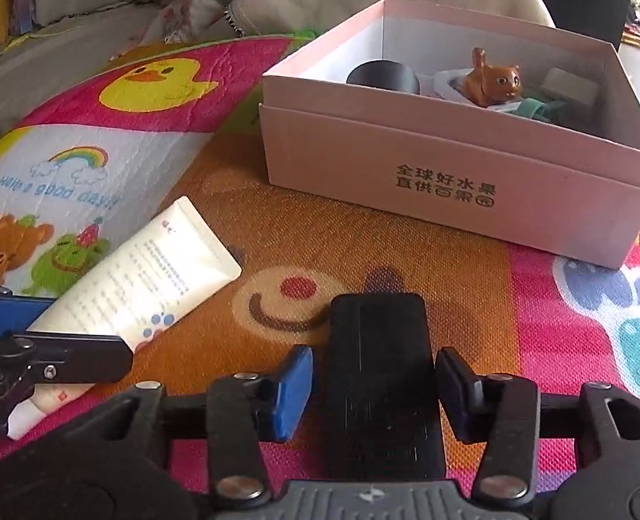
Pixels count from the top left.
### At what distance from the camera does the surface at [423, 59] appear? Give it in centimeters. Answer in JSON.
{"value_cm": 34.9}

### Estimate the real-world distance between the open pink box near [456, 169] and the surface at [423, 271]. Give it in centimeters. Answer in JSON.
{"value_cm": 5.0}

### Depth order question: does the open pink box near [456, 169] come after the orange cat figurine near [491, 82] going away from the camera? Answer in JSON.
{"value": false}

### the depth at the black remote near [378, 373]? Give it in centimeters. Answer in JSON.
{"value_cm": 13.8}

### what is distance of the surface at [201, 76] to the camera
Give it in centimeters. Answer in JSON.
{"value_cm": 38.9}

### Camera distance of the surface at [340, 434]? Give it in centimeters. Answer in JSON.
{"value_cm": 12.6}

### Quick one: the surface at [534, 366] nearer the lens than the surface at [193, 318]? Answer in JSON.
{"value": true}

